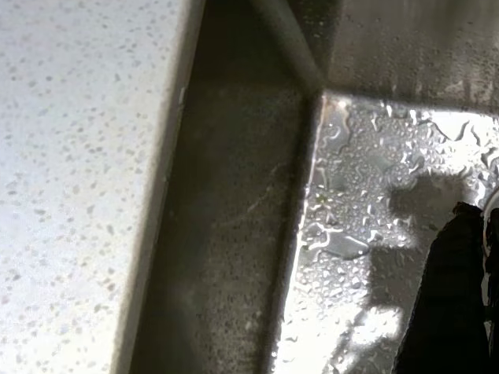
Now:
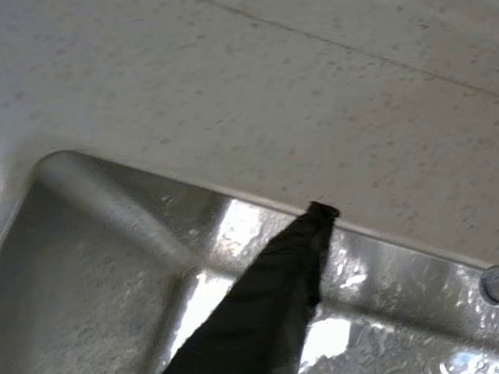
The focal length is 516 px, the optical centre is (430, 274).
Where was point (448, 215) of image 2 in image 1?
out of view
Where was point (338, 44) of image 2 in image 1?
out of view
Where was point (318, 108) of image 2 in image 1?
out of view
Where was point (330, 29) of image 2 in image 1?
out of view
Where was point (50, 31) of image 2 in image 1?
out of view
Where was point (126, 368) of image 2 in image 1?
[282, 170]
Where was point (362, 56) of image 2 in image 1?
out of view
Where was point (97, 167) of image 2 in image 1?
out of view
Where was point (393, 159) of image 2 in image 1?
out of view
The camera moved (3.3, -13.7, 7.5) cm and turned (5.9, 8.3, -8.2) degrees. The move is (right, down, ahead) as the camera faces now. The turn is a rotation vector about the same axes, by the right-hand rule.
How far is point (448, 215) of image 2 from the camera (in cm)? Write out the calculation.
Match in image 1: out of view, so can't triangulate
Estimated depth ≈ 25.2 cm
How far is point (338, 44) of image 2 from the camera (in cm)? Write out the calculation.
Match in image 1: out of view, so can't triangulate
Estimated depth ≈ 25.1 cm
